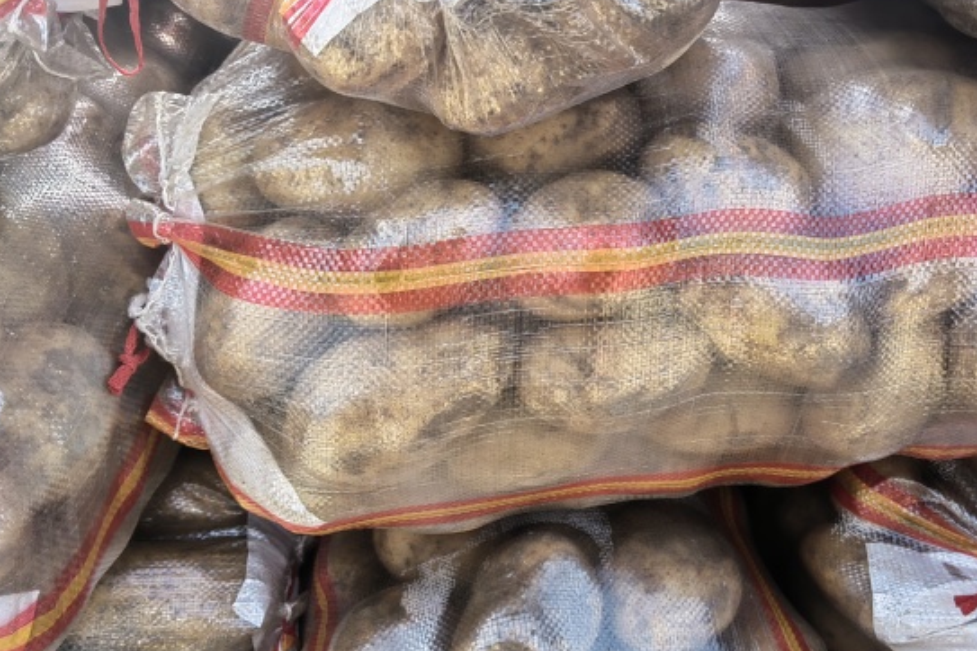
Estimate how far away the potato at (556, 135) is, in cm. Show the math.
Edge pixels: (474, 162), (641, 108)
Physical size ≈ 10.2 cm
Apparent size = √((641 - 474)² + (162 - 108)²) = 176 px
Focal length ≈ 1120 px
Depth = focal length · physical size / apparent size = 1120 · 10.2 / 176 = 64.9 cm
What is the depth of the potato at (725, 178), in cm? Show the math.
Edge pixels: (641, 173), (805, 172)
Physical size ≈ 9.2 cm
Apparent size = √((805 - 641)² + (173 - 172)²) = 164 px
Depth = focal length · physical size / apparent size = 1120 · 9.2 / 164 = 62.8 cm
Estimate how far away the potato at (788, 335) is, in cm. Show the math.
Edge pixels: (696, 326), (871, 337)
Physical size ≈ 9.6 cm
Apparent size = √((871 - 696)² + (337 - 326)²) = 175 px
Depth = focal length · physical size / apparent size = 1120 · 9.6 / 175 = 61.4 cm
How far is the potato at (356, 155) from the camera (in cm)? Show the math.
Edge pixels: (251, 155), (462, 155)
Physical size ≈ 11.7 cm
Apparent size = 462 - 251 = 211 px
Depth = focal length · physical size / apparent size = 1120 · 11.7 / 211 = 62.1 cm
